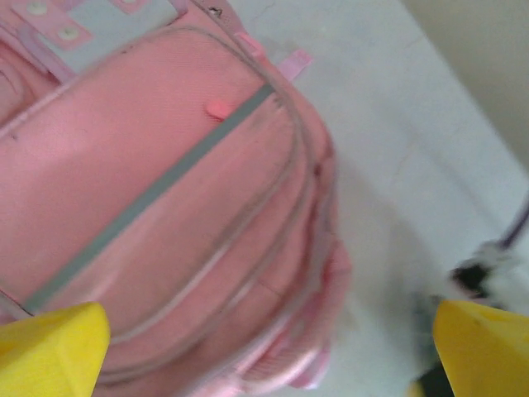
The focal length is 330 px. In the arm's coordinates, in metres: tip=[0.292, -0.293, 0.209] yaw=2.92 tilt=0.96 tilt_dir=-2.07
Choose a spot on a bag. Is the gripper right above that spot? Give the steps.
Bag: at (168, 167)
Spot straight below the gripper: (195, 339)
Error right in the picture ≈ -0.032 m
Error up in the picture ≈ 0.110 m
Picture right, in the arm's axes = (cos(yaw), sin(yaw)) = (cos(2.92), sin(2.92)) = (-0.976, 0.220)
Picture up, in the arm's axes = (-sin(yaw), cos(yaw)) = (-0.220, -0.976)
Move = error right · picture right + error up · picture up = -0.032 · (-0.976, 0.220) + 0.110 · (-0.220, -0.976) = (0.007, -0.114) m
Goal = tip + move = (0.292, -0.293) + (0.007, -0.114) = (0.299, -0.407) m
Length of the move = √(0.007² + (-0.114)²) = 0.114 m
Lined up (within 0.02 m)? 0.114 ≥ 0.02, so no
